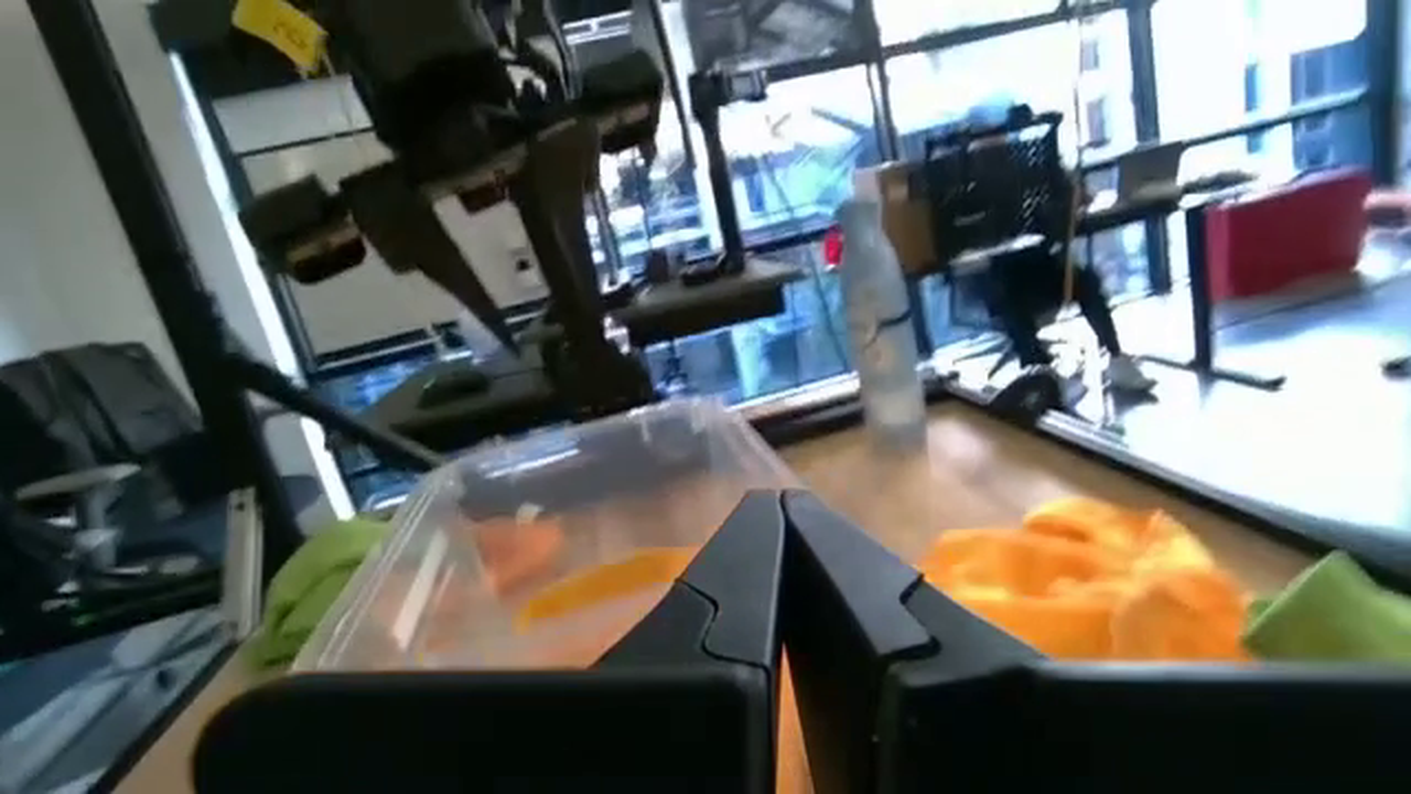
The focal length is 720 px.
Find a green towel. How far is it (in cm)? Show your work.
Location: (311, 581)
Opposite edges: (251, 660), (357, 519)
Size in pixels = sqrt((357 - 251)**2 + (660 - 519)**2) = 176 px
True size ~ 13.9 cm
Depth = focal length * true size / size in pixels = 720 * 13.9 / 176 = 56.9 cm
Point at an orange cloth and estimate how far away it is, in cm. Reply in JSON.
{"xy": [1099, 583], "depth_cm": 34.1}
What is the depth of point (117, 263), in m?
2.68
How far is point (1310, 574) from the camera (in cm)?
29.1
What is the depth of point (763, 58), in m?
3.41
